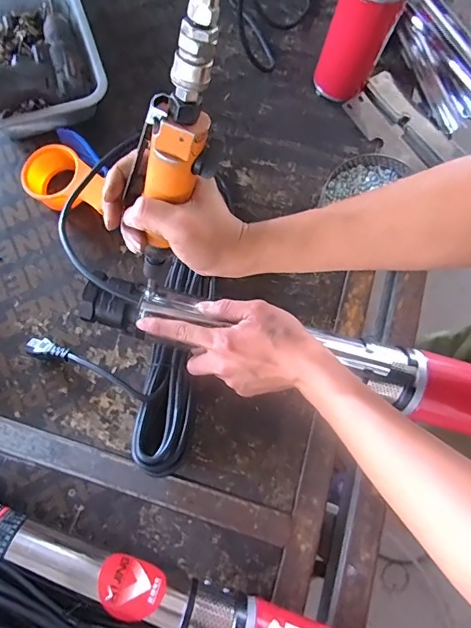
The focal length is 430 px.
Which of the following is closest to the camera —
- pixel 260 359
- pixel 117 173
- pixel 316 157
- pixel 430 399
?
pixel 117 173

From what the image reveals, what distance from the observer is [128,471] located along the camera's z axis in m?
0.496

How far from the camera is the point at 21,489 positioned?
1.578 feet

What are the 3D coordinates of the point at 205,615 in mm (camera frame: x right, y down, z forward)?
(-29, 289, 425)

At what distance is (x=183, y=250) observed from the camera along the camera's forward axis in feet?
1.066

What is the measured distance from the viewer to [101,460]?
0.497 metres

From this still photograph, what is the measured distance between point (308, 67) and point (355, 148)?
156 mm

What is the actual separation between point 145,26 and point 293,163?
0.331 meters

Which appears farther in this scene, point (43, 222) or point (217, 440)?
point (43, 222)

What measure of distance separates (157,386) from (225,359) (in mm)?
100

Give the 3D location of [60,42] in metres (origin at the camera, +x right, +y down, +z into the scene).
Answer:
(-0.242, -0.374, 0.569)

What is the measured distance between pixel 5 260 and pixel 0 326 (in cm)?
9.0

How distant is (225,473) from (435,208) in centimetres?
35.4

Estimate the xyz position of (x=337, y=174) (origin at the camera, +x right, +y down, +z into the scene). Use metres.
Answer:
(0.138, -0.191, 0.597)

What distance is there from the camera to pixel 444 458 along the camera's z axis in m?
0.308

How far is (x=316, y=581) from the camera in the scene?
1.823 feet

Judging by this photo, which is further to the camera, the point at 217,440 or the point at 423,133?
the point at 423,133

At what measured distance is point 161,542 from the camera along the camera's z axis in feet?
1.579

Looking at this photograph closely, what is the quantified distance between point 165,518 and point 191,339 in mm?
216

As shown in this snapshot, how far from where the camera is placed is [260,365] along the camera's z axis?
0.418 metres

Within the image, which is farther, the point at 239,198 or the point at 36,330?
the point at 239,198

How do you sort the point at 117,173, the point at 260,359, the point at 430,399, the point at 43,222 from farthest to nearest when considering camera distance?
the point at 43,222 > the point at 430,399 > the point at 260,359 > the point at 117,173

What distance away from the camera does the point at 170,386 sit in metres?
0.484
